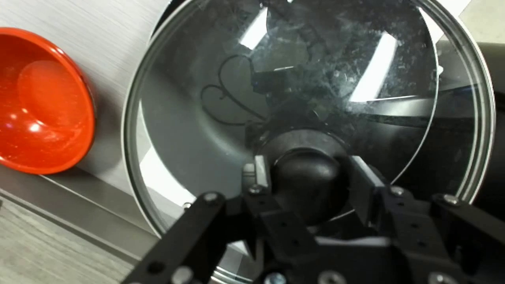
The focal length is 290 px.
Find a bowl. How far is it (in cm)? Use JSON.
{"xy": [45, 104], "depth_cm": 36.4}
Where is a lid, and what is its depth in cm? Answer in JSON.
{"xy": [300, 99], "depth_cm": 17.4}
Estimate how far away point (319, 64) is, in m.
0.167
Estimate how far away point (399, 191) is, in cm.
12.6
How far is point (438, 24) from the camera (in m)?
0.162
